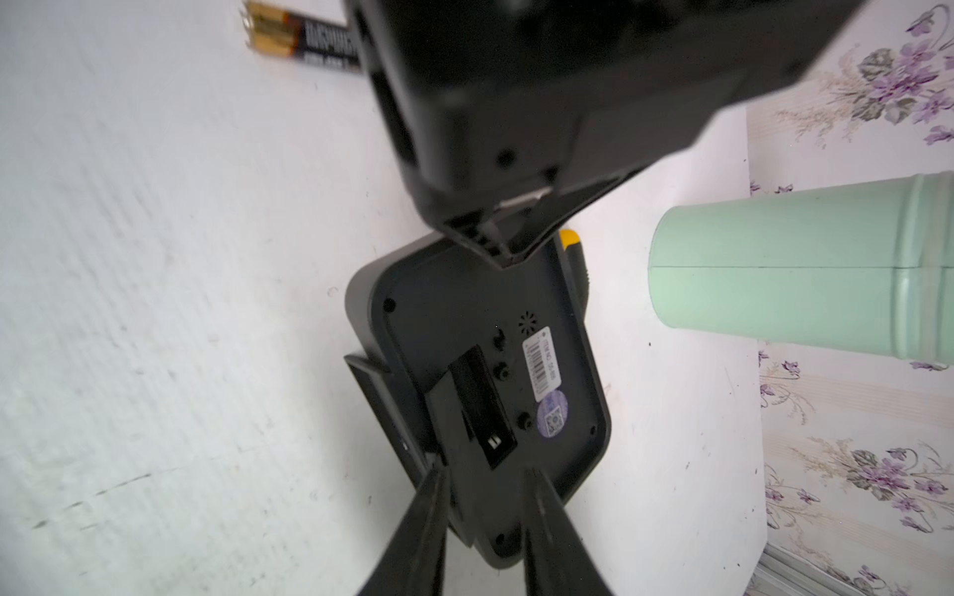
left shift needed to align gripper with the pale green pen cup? no
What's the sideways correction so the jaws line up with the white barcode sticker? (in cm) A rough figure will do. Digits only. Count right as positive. 3
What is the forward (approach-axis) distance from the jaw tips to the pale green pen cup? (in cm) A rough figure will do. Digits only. 12
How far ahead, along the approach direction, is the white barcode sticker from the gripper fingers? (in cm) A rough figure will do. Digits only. 8
